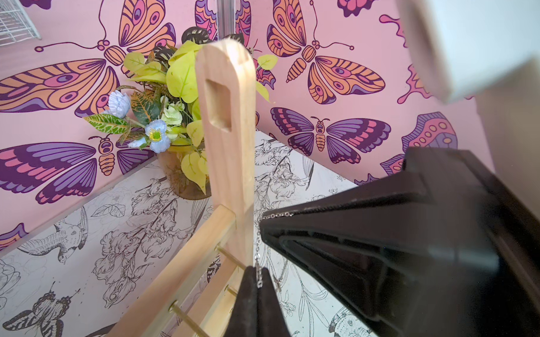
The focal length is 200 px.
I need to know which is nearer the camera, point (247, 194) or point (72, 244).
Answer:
Point (247, 194).
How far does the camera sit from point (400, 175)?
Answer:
About 10.1 cm.
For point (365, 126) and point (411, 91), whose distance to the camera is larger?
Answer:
Point (365, 126).
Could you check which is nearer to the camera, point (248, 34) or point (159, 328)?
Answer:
Point (159, 328).
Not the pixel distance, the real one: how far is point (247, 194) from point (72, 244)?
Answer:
About 44.9 cm.
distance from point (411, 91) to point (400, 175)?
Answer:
About 40.3 cm.
